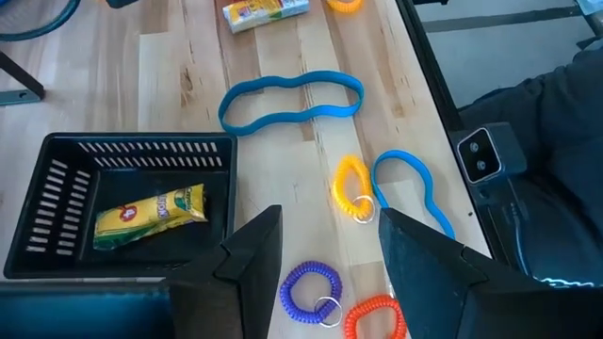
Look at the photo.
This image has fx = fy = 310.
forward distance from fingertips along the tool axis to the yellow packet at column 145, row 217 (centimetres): 12.4
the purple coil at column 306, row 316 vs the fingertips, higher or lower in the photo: lower
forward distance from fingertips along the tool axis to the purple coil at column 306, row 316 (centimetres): 9.7
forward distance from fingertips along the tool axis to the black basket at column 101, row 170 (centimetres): 17.2
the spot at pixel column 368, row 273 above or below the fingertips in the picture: below
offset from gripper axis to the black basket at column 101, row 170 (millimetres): 202 to the left, then 41 down
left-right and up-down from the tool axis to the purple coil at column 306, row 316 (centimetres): 0.8 to the left, then 14.1 down
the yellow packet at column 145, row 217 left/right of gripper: left
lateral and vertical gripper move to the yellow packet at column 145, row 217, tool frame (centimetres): 14.0 to the left, then 6.4 down
